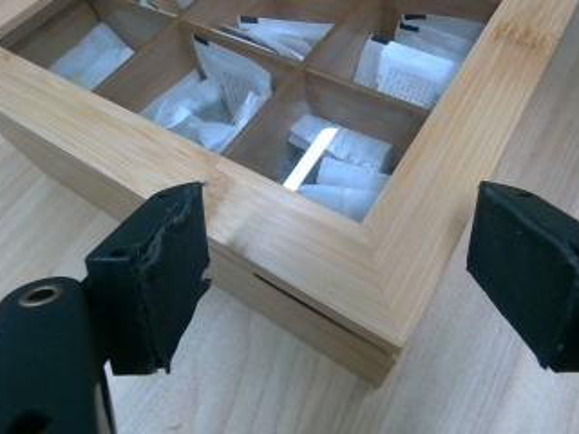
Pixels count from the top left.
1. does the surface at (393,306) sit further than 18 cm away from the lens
No
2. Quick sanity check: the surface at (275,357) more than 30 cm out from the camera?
No
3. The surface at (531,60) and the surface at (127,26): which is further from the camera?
The surface at (127,26)
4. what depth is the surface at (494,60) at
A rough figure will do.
14 cm
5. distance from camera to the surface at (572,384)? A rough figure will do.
15 cm
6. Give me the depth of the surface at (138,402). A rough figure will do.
18 cm
